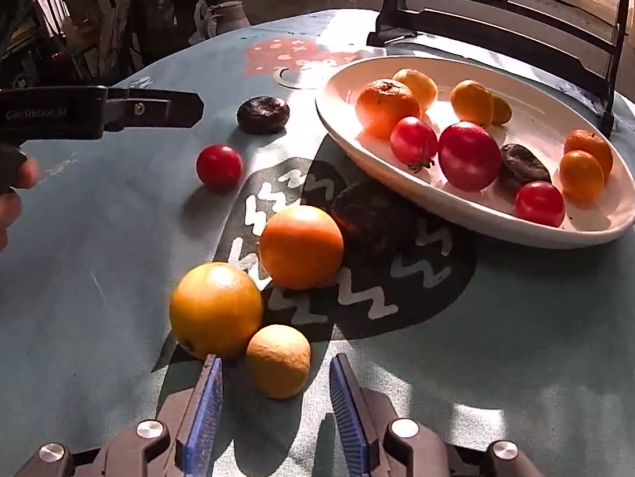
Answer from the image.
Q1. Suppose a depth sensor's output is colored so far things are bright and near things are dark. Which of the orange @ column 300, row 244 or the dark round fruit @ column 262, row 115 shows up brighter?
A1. the dark round fruit

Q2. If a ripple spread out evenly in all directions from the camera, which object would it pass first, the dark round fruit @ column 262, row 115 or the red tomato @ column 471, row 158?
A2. the red tomato

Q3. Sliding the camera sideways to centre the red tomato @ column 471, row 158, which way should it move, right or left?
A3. right

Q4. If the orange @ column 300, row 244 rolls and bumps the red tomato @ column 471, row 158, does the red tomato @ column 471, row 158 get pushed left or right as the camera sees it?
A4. right

